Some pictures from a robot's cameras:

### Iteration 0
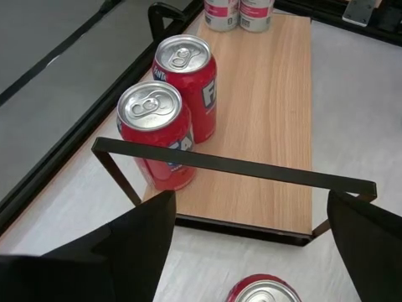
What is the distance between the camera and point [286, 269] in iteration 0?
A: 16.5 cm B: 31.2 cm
B
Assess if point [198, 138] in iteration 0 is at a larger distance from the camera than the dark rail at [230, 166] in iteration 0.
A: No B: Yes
B

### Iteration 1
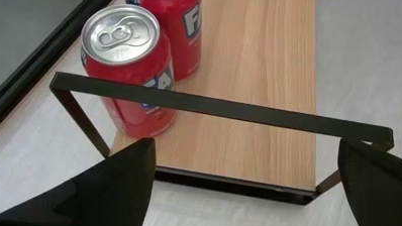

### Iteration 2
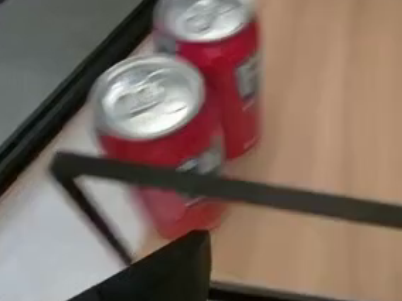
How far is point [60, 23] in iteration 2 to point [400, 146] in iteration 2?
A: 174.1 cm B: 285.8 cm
A
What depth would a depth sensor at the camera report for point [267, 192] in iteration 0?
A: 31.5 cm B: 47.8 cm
A
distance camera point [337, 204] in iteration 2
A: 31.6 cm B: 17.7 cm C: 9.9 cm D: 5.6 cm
B
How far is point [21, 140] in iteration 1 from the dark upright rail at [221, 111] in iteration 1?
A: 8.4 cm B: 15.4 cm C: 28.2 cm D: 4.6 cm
C
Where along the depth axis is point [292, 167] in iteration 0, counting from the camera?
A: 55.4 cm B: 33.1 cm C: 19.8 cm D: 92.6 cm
B
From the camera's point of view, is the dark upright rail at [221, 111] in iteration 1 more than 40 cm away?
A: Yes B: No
B
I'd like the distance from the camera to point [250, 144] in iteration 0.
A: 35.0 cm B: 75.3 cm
A
